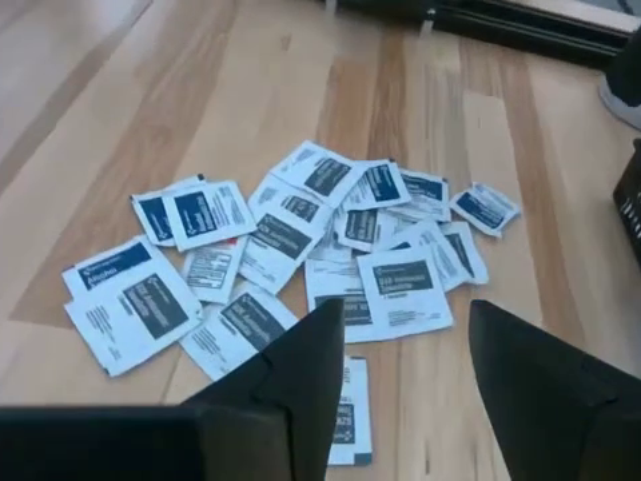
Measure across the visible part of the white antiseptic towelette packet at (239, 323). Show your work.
Physical size ≈ 5.5 cm
Edge pixels: (194, 360), (274, 297)
Apparent size = sqrt((274 - 194)^2 + (360 - 297)^2) = 102 px
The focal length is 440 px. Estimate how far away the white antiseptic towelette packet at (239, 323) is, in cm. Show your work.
Depth = focal length * physical size / apparent size = 440 * 5.5 / 102 = 23.7 cm
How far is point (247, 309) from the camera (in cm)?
25.2
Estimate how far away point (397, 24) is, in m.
0.48
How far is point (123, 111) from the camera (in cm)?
32.3
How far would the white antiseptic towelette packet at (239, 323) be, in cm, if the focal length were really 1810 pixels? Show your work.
Depth = focal length * physical size / apparent size = 1810 * 5.5 / 102 = 97.6 cm
